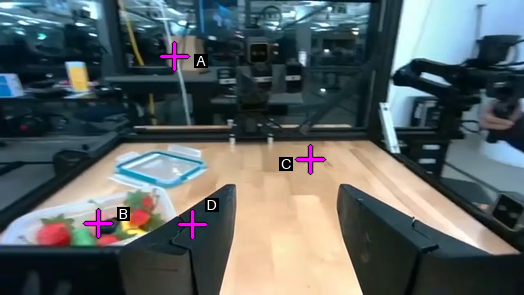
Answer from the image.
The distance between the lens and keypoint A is 113.0 cm.
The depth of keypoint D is 6.9 cm.
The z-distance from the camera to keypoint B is 32.4 cm.
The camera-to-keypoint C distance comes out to 64.7 cm.
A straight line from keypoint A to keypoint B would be 96.0 cm long.
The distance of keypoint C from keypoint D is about 59.2 cm.
